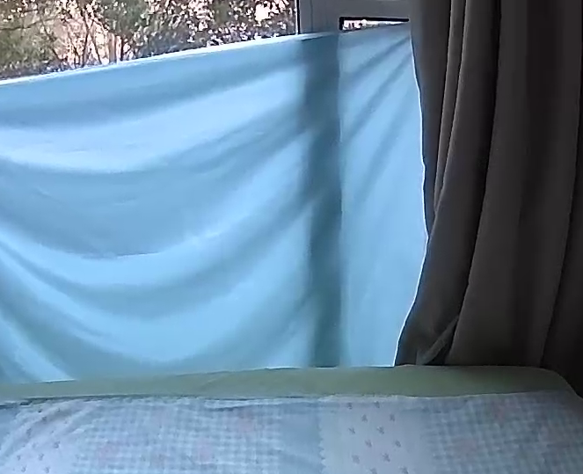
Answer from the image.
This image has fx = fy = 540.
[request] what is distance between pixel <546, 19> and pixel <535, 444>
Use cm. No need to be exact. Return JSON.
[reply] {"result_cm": 69}
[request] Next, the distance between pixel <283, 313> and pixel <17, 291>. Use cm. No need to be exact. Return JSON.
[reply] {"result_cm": 64}
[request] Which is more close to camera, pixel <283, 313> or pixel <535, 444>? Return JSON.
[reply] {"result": "pixel <535, 444>"}
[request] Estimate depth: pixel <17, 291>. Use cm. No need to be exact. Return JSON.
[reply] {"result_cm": 117}
